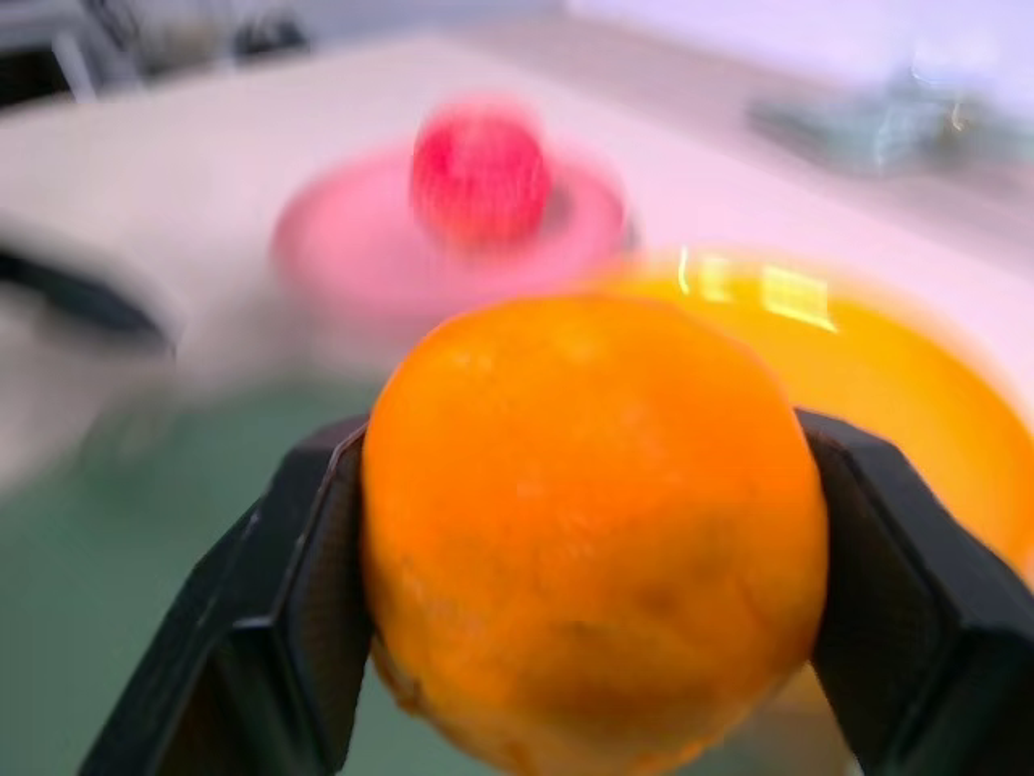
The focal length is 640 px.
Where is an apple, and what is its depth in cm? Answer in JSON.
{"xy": [479, 177], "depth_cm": 32.2}
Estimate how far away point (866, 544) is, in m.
0.066
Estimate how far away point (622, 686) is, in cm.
6.5
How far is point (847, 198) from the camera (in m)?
0.385
